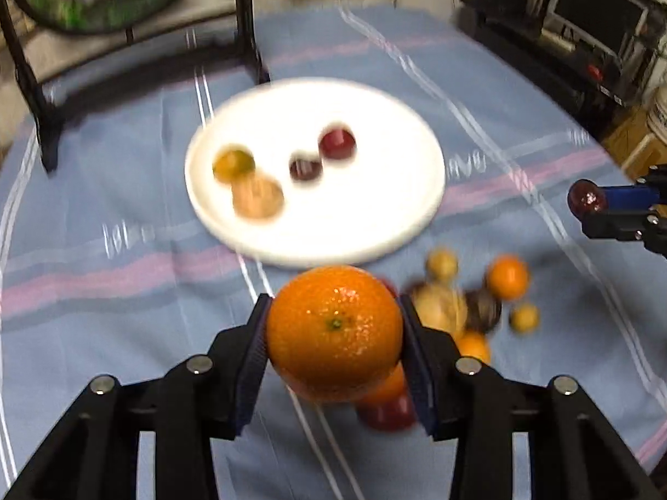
Operator: How much is the width of the orange at (x=334, y=326) in cm?
Robot: 4.1 cm
Operator: Tell me how wide the red fruit at (x=337, y=143) is. I need it in cm.
Robot: 3.7 cm
Operator: Need depth of the white plate from the camera. I need it in cm.
Robot: 32.0 cm
